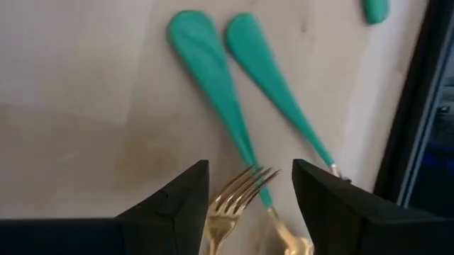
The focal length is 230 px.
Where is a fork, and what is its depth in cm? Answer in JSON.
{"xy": [240, 191], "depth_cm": 12.8}
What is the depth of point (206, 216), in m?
0.122
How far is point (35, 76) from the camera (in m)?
0.083
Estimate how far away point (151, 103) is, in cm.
10.3
